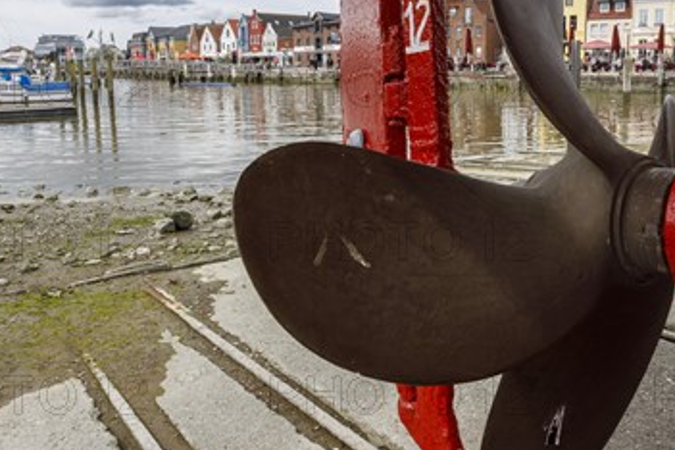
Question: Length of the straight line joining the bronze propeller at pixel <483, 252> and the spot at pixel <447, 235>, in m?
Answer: about 0.08 m

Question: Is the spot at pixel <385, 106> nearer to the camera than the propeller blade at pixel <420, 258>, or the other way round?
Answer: the propeller blade at pixel <420, 258>

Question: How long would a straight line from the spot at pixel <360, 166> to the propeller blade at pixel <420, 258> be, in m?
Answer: about 0.20 m

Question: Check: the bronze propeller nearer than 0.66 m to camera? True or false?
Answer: false

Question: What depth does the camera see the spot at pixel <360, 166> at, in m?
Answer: about 1.42 m

